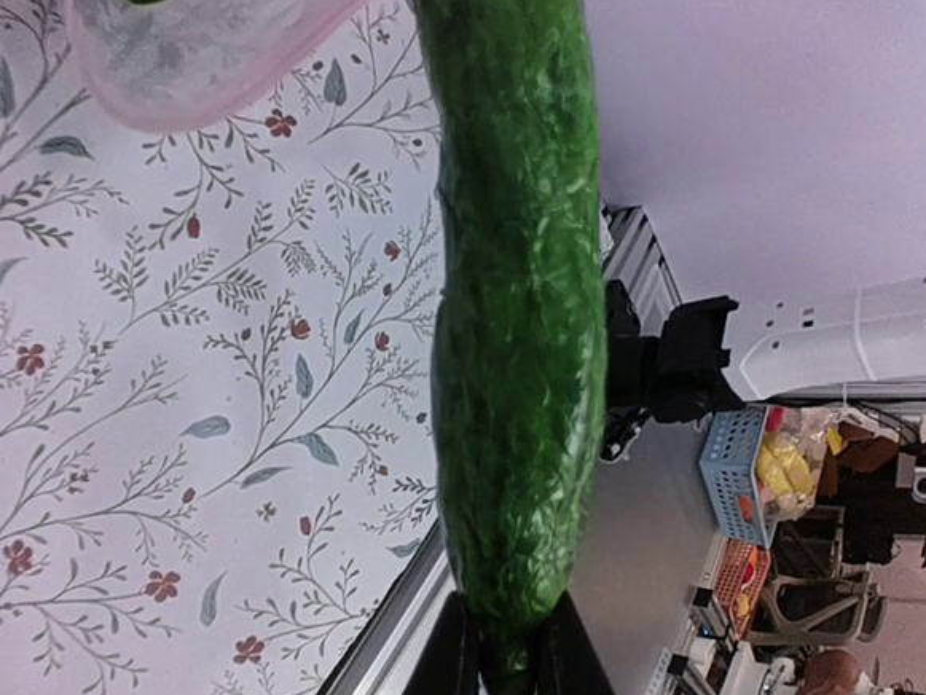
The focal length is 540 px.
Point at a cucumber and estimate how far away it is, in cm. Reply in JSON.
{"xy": [518, 351], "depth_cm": 6.9}
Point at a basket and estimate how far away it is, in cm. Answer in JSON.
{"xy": [727, 461], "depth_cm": 67.0}
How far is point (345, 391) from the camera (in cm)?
30.0
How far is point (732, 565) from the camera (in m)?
0.83
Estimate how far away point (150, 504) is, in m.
0.21
